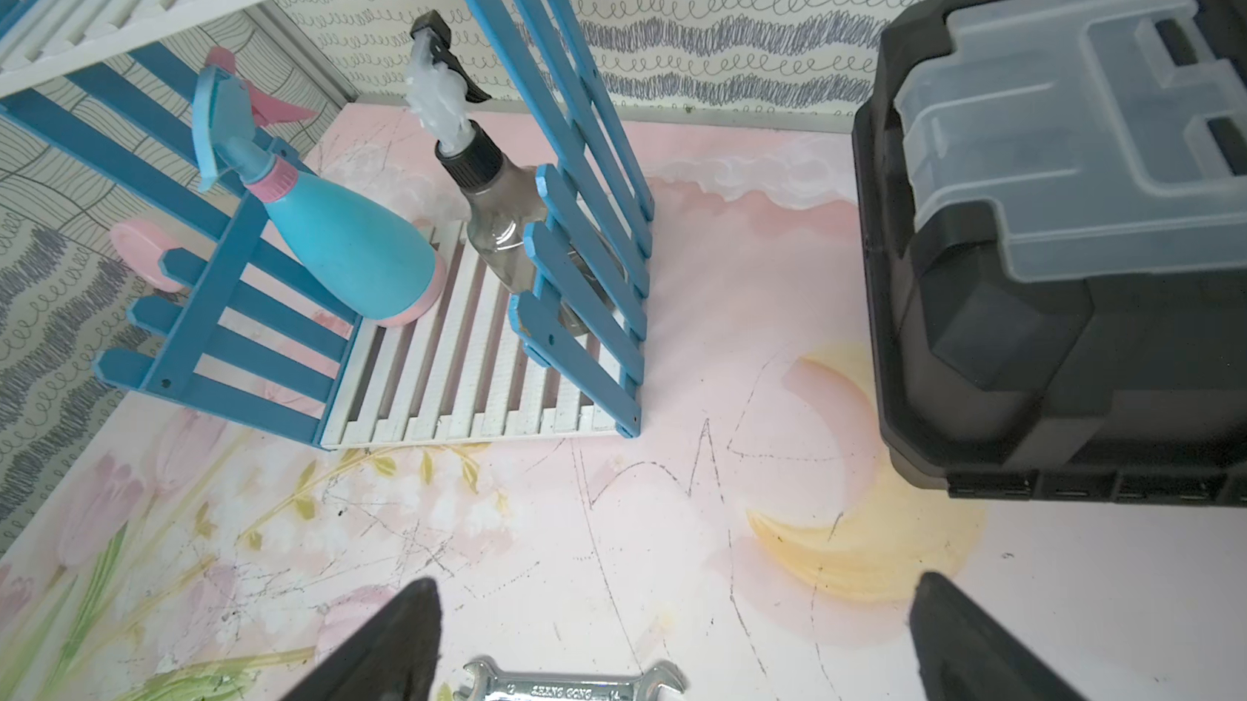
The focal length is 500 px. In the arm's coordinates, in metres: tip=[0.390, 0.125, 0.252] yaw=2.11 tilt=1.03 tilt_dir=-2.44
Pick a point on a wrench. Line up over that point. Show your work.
Wrench: at (610, 693)
Where the gripper would land: (775, 635)
Gap right in the picture ≈ -0.100 m
Gap up in the picture ≈ -0.030 m
Picture right, in the arm's axes = (cos(yaw), sin(yaw)) = (cos(2.11), sin(2.11)) = (-0.513, 0.858)
Picture up, in the arm's axes = (-sin(yaw), cos(yaw)) = (-0.858, -0.513)
Move = gap right × picture right + gap up × picture up = -0.100 × (-0.513, 0.858) + (-0.030) × (-0.858, -0.513) = (0.077, -0.070) m
Goal = tip + move = (0.390, 0.125) + (0.077, -0.070) = (0.467, 0.055) m
Length of the move = √(0.077² + (-0.070)²) = 0.104 m
Lined up to begin with (within 0.02 m)? 0.104 ≥ 0.02, so no
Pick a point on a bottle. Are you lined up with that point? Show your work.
Bottle: at (506, 203)
Where the gripper would land: (775, 635)
Gap right in the picture ≈ -0.127 m
Gap up in the picture ≈ 0.207 m
Picture right, in the arm's axes = (cos(yaw), sin(yaw)) = (cos(2.11), sin(2.11)) = (-0.513, 0.858)
Picture up, in the arm's axes = (-sin(yaw), cos(yaw)) = (-0.858, -0.513)
Move = gap right × picture right + gap up × picture up = -0.127 × (-0.513, 0.858) + 0.207 × (-0.858, -0.513) = (-0.112, -0.215) m
Goal = tip + move = (0.390, 0.125) + (-0.112, -0.215) = (0.278, -0.090) m
Length of the move = √((-0.112)² + (-0.215)²) = 0.242 m
Lined up (within 0.02 m)? 0.242 ≥ 0.02, so no
